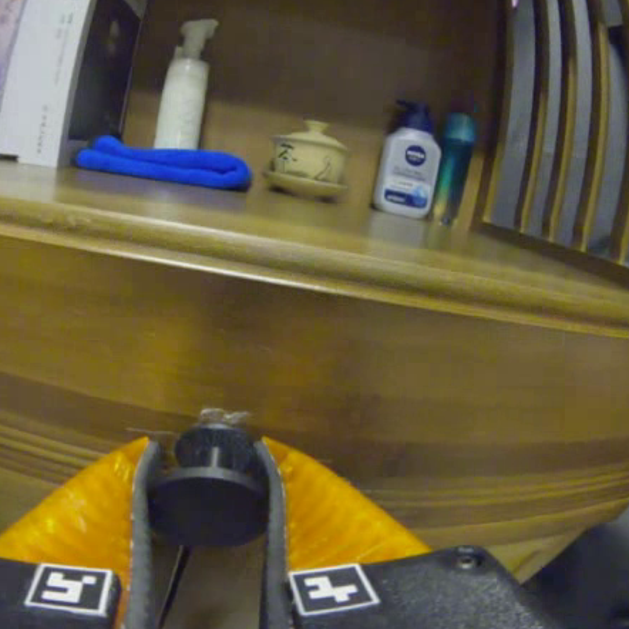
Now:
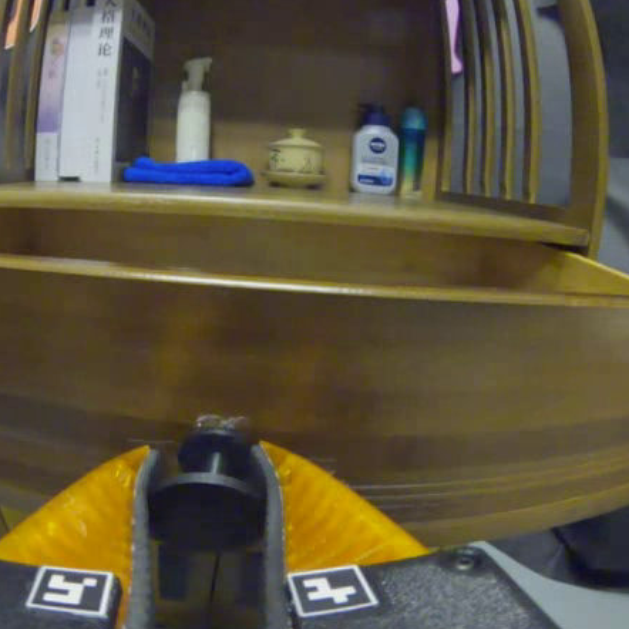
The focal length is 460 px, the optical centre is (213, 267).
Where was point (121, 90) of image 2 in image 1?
[89, 45]
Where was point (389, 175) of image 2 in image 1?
[423, 195]
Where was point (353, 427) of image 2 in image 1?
moved
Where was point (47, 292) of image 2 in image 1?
moved
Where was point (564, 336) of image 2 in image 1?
moved
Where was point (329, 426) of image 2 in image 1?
moved
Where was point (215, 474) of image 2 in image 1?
on the gripper
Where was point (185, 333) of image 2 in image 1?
moved
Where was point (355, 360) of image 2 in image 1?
moved
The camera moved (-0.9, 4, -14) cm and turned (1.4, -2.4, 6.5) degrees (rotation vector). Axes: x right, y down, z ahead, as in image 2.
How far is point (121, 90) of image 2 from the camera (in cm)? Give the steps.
Match in image 1: (89, 45)
Lens distortion: too large to triangulate
Depth by eye ≈ 48.5 cm
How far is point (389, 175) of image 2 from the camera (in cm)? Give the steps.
Match in image 1: (423, 195)
Lens distortion: too large to triangulate
Depth by eye ≈ 57.5 cm
